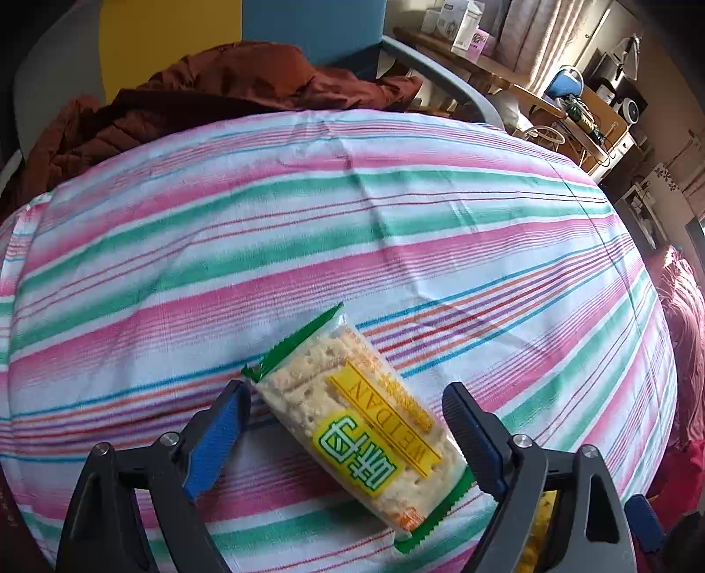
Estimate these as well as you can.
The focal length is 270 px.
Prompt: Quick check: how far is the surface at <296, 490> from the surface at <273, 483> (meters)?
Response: roughly 0.011 m

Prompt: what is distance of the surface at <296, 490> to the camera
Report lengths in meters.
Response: roughly 0.099 m

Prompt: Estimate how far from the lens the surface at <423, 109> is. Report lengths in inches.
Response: roughly 40.4 in

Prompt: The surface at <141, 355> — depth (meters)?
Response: roughly 0.107 m

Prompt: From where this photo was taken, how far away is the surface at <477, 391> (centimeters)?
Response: roughly 13.2 cm

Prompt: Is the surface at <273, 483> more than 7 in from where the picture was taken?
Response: no

